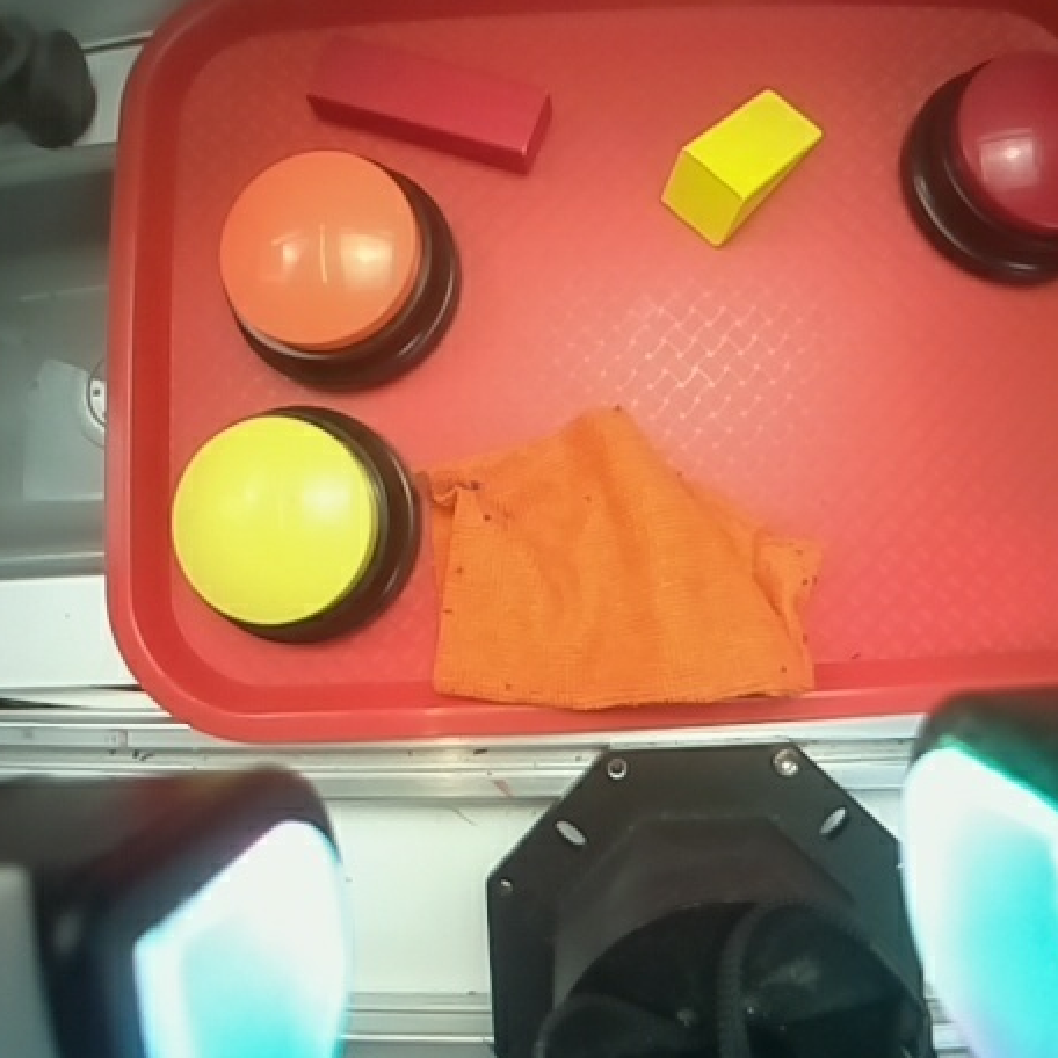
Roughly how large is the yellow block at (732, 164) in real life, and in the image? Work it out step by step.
Physical size ~ 6.0 cm
Opposite edges: (682, 219), (787, 105)
Size in the image = sqrt((787 - 682)**2 + (219 - 105)**2) = 155 px
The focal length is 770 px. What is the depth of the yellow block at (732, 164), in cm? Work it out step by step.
Distance = focal length * physical size / size in the image = 770 * 6.0 / 155 = 29.8 cm
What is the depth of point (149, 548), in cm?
28.1
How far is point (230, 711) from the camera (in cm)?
27.4
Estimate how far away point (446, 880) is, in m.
0.28
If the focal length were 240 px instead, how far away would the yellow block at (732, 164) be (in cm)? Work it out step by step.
Distance = focal length * physical size / size in the image = 240 * 6.0 / 155 = 9.3 cm
